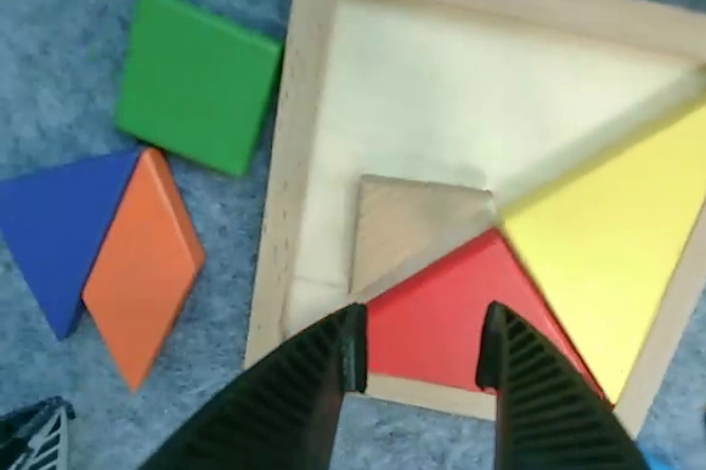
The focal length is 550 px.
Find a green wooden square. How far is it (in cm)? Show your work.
Location: (197, 79)
Edge pixels: (127, 55), (268, 111)
Span in pixels = √((268 - 127)² + (111 - 55)²) = 152 px
Real span ≈ 3.5 cm
Distance = focal length · real span / span in pixels = 550 · 3.5 / 152 = 12.7 cm
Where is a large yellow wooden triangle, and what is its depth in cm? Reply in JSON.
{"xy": [620, 242], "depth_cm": 14.4}
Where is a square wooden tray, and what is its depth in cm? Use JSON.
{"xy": [293, 169], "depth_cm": 14.1}
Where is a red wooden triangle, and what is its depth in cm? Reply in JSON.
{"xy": [444, 315], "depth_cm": 15.2}
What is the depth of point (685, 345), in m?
0.164
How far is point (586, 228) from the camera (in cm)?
14.3
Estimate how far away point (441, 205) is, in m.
0.149
